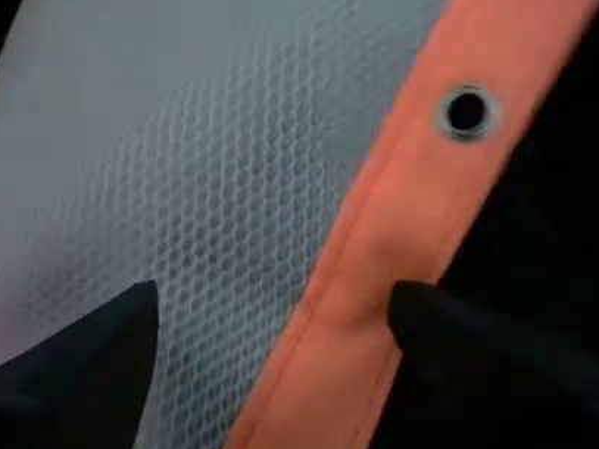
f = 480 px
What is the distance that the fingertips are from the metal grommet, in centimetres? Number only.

5.8

